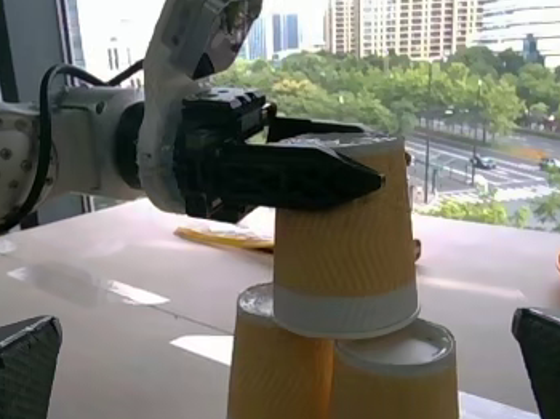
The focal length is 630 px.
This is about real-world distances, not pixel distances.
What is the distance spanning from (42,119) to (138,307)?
265mm

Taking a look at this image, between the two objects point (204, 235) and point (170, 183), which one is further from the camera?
point (204, 235)

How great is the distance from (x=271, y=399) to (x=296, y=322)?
0.171 ft

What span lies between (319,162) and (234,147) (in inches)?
1.65

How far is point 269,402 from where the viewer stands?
0.33 meters

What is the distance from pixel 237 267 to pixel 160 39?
1.243ft

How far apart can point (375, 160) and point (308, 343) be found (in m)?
0.10

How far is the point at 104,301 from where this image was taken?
0.57 m

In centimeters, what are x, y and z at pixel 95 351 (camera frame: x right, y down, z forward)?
(-14.1, 10.9, 47.0)

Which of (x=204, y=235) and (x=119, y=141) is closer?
(x=119, y=141)

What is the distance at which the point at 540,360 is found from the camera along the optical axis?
95 mm

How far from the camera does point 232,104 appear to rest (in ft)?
0.99

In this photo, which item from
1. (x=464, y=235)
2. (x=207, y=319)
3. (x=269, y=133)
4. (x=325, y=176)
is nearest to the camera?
(x=325, y=176)

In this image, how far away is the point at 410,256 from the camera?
303 mm

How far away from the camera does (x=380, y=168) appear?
0.28 m

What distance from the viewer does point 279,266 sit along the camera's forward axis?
0.31 meters

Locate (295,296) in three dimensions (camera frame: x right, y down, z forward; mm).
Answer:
(7, 42, 303)

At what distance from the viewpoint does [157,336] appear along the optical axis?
0.49m

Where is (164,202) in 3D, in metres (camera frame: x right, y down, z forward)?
(-0.059, -0.003, 0.323)

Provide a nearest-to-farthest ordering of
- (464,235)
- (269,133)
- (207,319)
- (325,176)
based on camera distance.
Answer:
(325,176) < (269,133) < (207,319) < (464,235)

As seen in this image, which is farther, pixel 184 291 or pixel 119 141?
pixel 184 291

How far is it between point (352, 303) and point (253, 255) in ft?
1.30

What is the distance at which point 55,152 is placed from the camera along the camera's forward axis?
1.081ft
